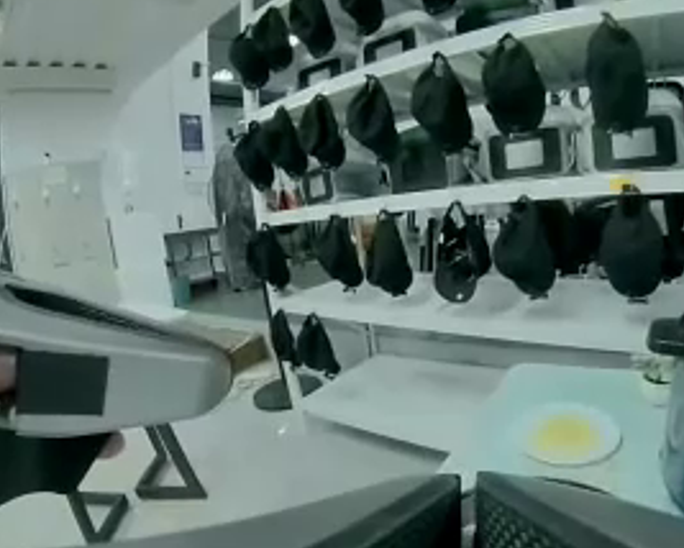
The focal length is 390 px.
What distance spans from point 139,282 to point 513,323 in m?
3.916

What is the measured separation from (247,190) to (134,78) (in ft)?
9.664

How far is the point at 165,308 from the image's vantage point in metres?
4.168

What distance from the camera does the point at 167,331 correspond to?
0.158 metres

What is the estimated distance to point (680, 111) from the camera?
73.4 cm

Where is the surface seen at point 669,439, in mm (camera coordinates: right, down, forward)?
(342, 185, 297)

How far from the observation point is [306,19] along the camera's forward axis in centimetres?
124.3

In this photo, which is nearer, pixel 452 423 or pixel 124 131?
pixel 452 423

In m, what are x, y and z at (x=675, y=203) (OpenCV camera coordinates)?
(1.201, -0.282, 1.067)

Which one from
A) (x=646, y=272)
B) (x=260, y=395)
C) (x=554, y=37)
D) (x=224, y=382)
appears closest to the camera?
(x=224, y=382)

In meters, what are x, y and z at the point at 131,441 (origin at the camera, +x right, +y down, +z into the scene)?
(-1.173, 0.871, 2.003)

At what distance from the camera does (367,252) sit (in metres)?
1.233

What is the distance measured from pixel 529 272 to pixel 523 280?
38 mm

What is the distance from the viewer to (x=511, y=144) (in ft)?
3.591

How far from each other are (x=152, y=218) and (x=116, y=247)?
0.472 meters

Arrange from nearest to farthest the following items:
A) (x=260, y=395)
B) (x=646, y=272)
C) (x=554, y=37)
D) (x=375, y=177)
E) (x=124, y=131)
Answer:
(x=646, y=272) → (x=554, y=37) → (x=375, y=177) → (x=260, y=395) → (x=124, y=131)

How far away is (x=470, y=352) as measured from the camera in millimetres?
1910

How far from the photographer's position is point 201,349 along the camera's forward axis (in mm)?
148

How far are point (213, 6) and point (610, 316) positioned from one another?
10.913 ft

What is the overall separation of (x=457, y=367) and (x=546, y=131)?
1.255 m

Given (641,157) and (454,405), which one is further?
(454,405)

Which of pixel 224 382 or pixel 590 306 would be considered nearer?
pixel 224 382

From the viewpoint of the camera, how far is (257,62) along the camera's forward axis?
1.476 metres
